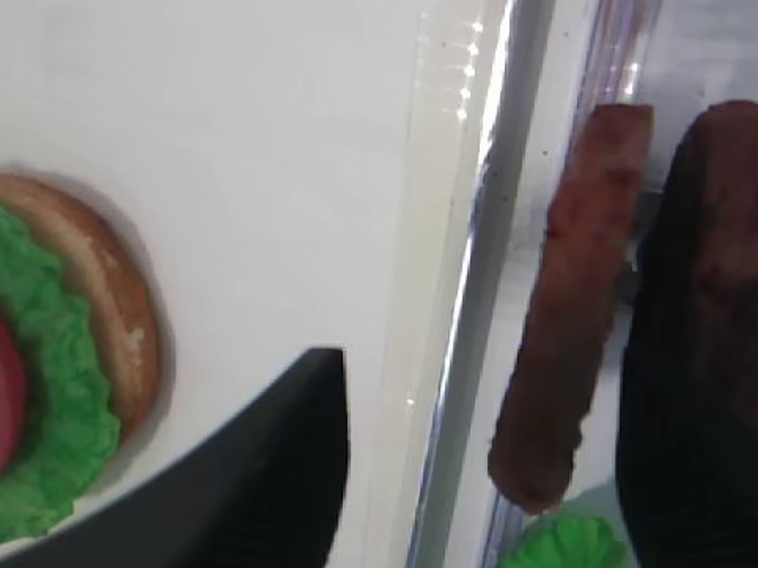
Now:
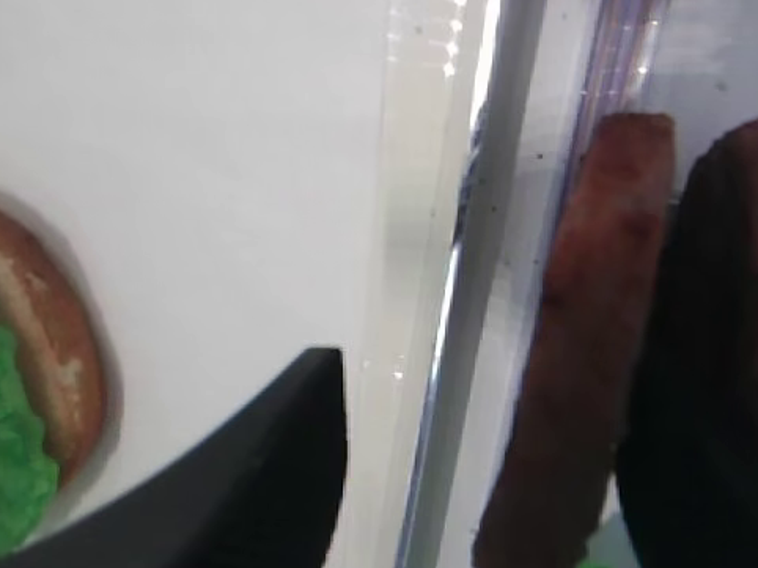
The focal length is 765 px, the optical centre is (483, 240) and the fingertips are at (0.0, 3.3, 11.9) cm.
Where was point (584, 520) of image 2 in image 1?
[578, 404]
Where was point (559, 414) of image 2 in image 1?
[559, 318]
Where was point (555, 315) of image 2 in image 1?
[556, 242]
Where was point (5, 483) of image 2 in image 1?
[71, 438]
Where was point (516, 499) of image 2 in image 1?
[525, 390]
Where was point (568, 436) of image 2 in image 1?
[566, 333]
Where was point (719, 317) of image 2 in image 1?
[687, 254]
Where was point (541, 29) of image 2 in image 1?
[547, 45]
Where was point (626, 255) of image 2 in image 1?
[611, 197]
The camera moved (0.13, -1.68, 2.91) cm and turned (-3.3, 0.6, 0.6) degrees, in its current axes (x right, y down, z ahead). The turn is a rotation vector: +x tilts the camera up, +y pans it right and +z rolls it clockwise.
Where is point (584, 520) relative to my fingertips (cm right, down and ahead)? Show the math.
In image 1: (578, 404)
Lens distortion: small
Without the rotation = (578, 404) rotated by (3.3, -0.6, -0.6) degrees = (570, 357)
Shift in y = 357 - 520 = -163 px
Pixels from centre = 357 - 240 = 117 px
Depth = (focal length · move down - pixels from centre · move ahead) / shift = (765 · (-1.68) - 117 · 2.91) / (-163) = (-1285.2 - 340.47) / (-163) = -1625.67 / (-163) = 10.0 cm
Right of the camera = (x - centre x) · depth / focal length = (584 - 483) · 10.0 / 765 = 1.3 cm
Down from the camera = (y - centre y) · depth / focal length = (520 - 240) · 10.0 / 765 = 3.7 cm
Offset = (right, down, depth) - fingertips = (1.3, 3.7, 10.0) - (0.0, 3.3, 11.9) = (1.3, 0.4, -1.9) cm
Between the fingers? yes
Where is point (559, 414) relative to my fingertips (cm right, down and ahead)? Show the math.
In image 1: (559, 318)
Lens distortion: small
Without the rotation = (559, 318) rotated by (3.3, -0.6, -0.6) degrees = (551, 273)
Shift in y = 273 - 414 = -141 px
Pixels from centre = 273 - 240 = 33 px
Depth = (focal length · move down - pixels from centre · move ahead) / shift = (765 · (-1.68) - 33 · 2.91) / (-141) = (-1285.2 - 96.03) / (-141) = -1381.23 / (-141) = 9.8 cm
Right of the camera = (x - centre x) · depth / focal length = (559 - 483) · 9.8 / 765 = 1.0 cm
Down from the camera = (y - centre y) · depth / focal length = (414 - 240) · 9.8 / 765 = 2.2 cm
Offset = (right, down, depth) - fingertips = (1.0, 2.2, 9.8) - (0.0, 3.3, 11.9) = (1.0, -1.1, -2.1) cm
Between the fingers? maybe
